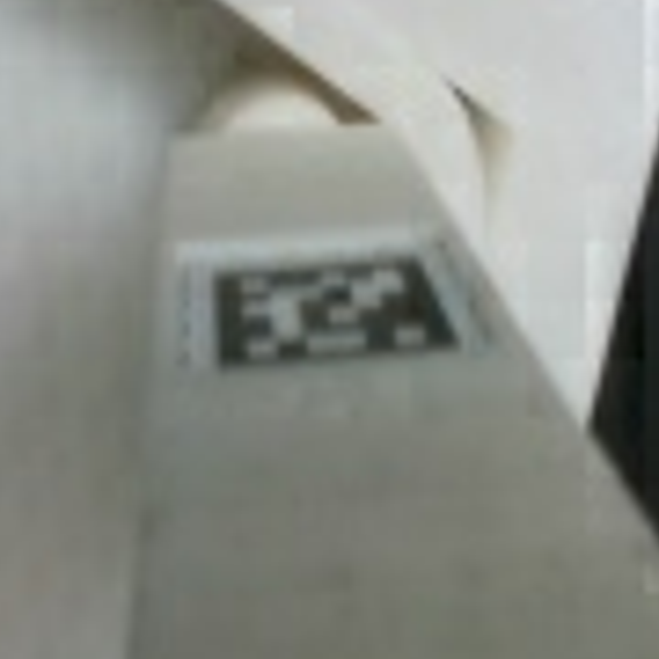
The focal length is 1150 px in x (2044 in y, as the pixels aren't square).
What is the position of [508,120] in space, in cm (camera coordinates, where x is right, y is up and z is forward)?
(2.6, 1.7, 16.6)

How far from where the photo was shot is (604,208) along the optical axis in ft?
0.553

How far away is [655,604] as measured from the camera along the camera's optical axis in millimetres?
71

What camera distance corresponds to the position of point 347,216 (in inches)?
4.86

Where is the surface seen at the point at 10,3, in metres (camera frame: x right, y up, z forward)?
(-0.050, 0.029, 0.179)

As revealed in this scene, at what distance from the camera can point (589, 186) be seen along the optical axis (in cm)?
16.8

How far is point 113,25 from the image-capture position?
0.182 metres

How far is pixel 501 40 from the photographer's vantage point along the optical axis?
16.4cm

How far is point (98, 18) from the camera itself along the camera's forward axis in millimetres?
181

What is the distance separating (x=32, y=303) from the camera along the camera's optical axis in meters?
0.185

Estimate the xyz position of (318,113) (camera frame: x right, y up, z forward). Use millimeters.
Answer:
(-2, 18, 168)

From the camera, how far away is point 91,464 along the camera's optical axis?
0.623 ft

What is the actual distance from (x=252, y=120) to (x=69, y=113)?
3.4 centimetres
